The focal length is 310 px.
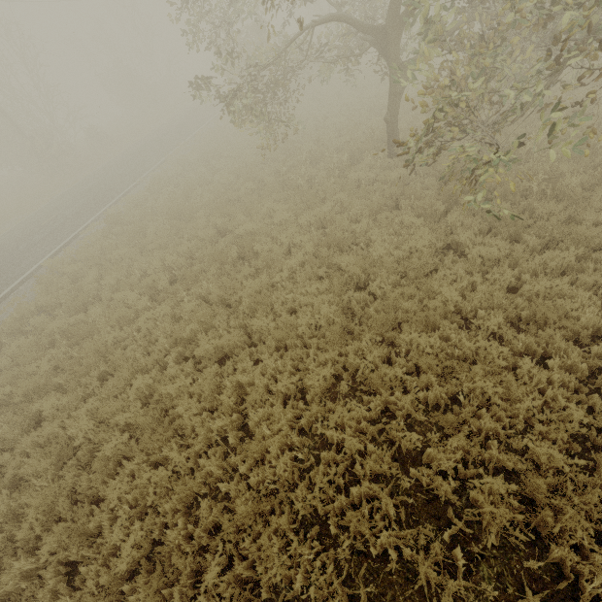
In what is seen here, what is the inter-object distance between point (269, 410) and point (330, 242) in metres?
4.68

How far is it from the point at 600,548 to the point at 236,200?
42.0 feet

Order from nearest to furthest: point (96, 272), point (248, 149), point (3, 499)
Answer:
1. point (3, 499)
2. point (96, 272)
3. point (248, 149)

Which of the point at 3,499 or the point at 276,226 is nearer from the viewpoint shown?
the point at 3,499

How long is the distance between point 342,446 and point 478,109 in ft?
26.1

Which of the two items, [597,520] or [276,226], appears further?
[276,226]

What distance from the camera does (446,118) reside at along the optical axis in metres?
6.18

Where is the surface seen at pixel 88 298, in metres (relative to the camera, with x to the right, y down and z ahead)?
(-6.85, -0.08, 10.09)

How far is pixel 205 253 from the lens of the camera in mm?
9824

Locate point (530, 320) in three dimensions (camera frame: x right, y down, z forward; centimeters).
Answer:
(419, 36, 563)

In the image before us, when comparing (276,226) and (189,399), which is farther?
(276,226)

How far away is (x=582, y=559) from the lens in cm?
344

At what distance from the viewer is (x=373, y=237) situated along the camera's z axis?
8258 mm

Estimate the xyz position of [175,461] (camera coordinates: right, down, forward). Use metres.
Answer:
(-2.22, 2.84, 5.52)

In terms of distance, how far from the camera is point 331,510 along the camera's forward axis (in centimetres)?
445

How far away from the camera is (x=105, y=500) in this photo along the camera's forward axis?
5113mm

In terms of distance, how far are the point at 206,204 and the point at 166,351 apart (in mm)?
7668

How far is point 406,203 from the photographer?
8814 mm

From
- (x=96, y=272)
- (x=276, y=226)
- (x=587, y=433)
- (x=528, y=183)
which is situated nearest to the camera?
(x=587, y=433)

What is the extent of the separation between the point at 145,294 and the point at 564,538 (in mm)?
10033

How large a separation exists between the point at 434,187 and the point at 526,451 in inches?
285

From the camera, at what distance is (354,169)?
10.7 meters

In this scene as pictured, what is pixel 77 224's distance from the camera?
15.4 metres
